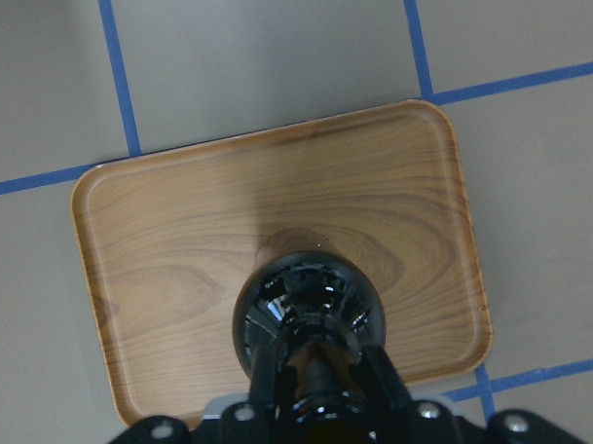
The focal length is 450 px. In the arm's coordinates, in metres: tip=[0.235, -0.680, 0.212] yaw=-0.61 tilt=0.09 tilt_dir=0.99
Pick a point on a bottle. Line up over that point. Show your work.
Bottle: at (307, 313)
Spot straight below the gripper: (319, 373)
Gap right in the picture: about -0.004 m
Gap up in the picture: about 0.016 m
Picture right, in the arm's axes = (cos(yaw), sin(yaw)) = (cos(-0.61), sin(-0.61)) = (0.820, -0.573)
Picture up, in the arm's axes = (-sin(yaw), cos(yaw)) = (0.573, 0.820)
Move = gap right * picture right + gap up * picture up = -0.004 * (0.820, -0.573) + 0.016 * (0.573, 0.820) = (0.006, 0.015) m
New position = tip + move = (0.235, -0.680) + (0.006, 0.015) = (0.241, -0.665) m
Length of the move = sqrt(0.006^2 + 0.015^2) = 0.016 m
Already lined up (within 0.02 m)? 0.016 < 0.02, so yes
